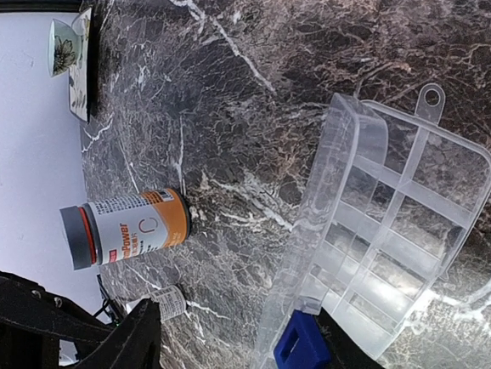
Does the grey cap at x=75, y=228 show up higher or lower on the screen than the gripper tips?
Higher
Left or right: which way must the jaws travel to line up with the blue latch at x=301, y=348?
Right
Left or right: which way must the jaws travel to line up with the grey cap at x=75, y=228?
Left
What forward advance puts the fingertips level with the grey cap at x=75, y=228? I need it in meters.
Around 0.09 metres
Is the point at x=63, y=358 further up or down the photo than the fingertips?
Down
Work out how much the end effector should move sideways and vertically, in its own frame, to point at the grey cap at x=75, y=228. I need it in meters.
Left: 0.11 metres, down: 0.04 metres
